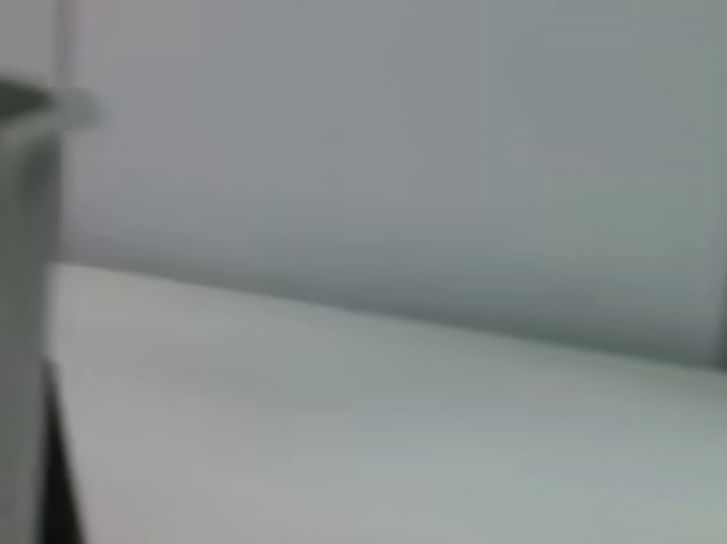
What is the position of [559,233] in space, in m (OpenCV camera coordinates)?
(0.108, -0.021, 0.881)

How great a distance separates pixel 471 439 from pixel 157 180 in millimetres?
298

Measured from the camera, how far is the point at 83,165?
3.067ft

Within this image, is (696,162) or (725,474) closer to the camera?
(725,474)

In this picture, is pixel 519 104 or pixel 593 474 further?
pixel 519 104

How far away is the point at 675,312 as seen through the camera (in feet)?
2.879

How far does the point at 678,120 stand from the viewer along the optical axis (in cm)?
85.0

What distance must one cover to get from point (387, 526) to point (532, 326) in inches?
11.86

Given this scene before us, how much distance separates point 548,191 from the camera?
876 mm

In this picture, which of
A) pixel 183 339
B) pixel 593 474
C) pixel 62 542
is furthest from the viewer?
pixel 183 339

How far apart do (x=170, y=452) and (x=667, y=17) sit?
1.178ft

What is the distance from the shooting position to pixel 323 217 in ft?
2.984

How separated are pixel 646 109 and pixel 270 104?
0.208m

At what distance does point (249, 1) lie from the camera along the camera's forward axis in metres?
0.888

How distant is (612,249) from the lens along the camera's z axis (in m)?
0.876

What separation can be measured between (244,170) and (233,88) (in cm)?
4.6

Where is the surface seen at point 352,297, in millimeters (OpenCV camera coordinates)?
(-6, 14, 918)

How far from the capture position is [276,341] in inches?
32.54

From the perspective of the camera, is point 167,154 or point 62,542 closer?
point 62,542

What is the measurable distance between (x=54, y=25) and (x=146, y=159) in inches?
3.52

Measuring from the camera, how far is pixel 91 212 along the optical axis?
0.941 meters

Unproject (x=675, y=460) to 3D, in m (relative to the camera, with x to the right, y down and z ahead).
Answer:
(0.140, 0.085, 0.714)

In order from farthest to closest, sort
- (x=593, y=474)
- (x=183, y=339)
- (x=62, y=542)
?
(x=183, y=339)
(x=593, y=474)
(x=62, y=542)
